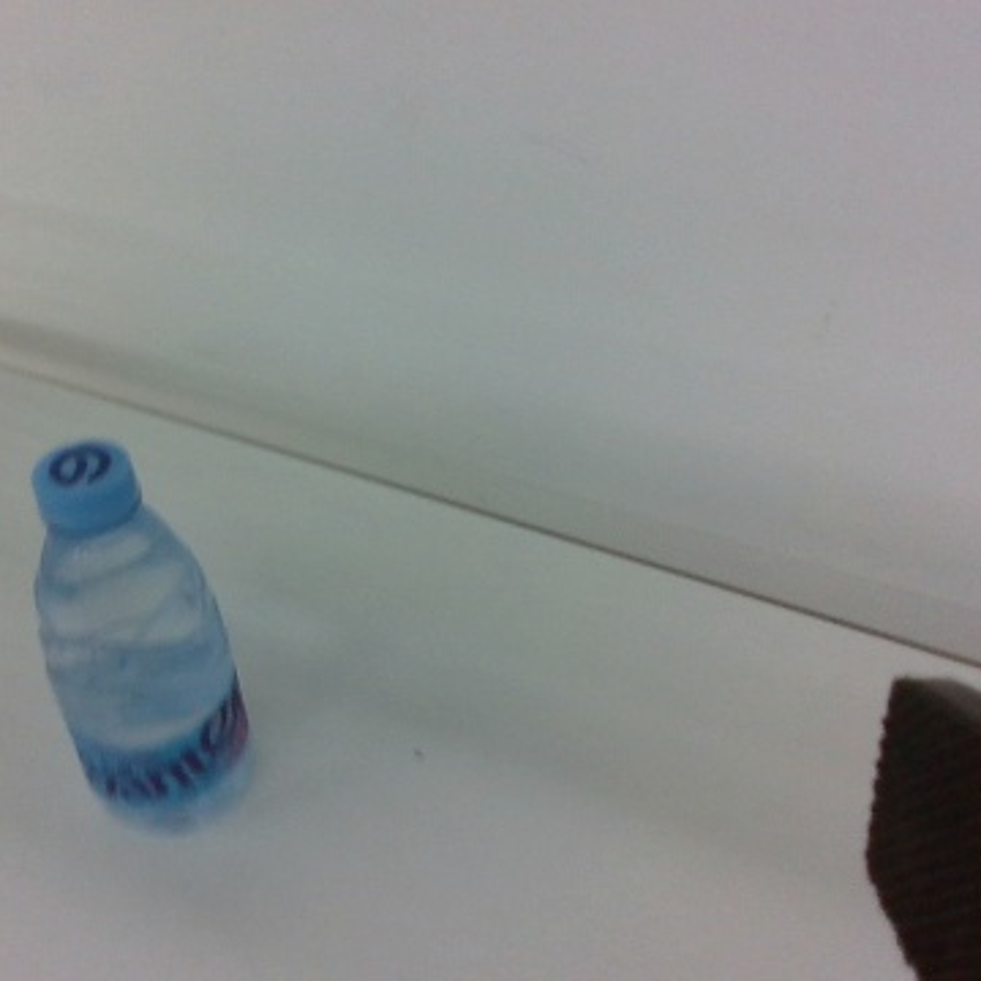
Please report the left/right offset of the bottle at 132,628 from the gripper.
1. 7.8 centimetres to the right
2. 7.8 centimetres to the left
2
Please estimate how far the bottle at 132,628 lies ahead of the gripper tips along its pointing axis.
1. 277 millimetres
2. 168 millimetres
1
